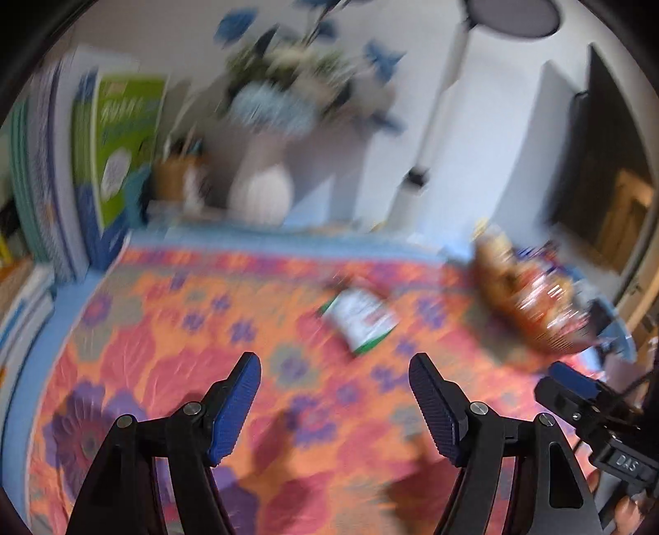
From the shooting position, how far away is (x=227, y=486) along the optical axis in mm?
118

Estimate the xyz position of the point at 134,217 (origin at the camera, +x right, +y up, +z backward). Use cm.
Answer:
(-30.4, 11.4, -29.2)

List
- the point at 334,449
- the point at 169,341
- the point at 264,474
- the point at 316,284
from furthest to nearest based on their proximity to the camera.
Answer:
1. the point at 316,284
2. the point at 169,341
3. the point at 334,449
4. the point at 264,474

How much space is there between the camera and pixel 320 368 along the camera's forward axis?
212mm

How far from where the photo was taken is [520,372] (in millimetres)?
244

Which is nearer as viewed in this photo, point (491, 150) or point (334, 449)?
point (334, 449)

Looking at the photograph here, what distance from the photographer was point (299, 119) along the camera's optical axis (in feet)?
0.789

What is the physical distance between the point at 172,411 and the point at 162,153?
1.174 feet

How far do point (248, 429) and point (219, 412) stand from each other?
4.19 inches

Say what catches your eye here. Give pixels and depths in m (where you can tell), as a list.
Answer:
- green box (120, 152)
- lamp stand (415, 181): 0.356 m
- dark TV (609, 164)

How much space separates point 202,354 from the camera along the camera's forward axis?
7.57 inches

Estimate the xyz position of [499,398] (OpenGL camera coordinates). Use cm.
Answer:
(18.2, -11.6, -21.2)

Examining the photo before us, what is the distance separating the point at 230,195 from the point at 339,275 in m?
0.194

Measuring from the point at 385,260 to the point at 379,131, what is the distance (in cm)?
22.2

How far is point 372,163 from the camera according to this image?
0.395 meters

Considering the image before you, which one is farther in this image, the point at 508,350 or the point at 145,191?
the point at 145,191

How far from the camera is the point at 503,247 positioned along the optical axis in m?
0.307

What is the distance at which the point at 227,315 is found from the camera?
0.233 m
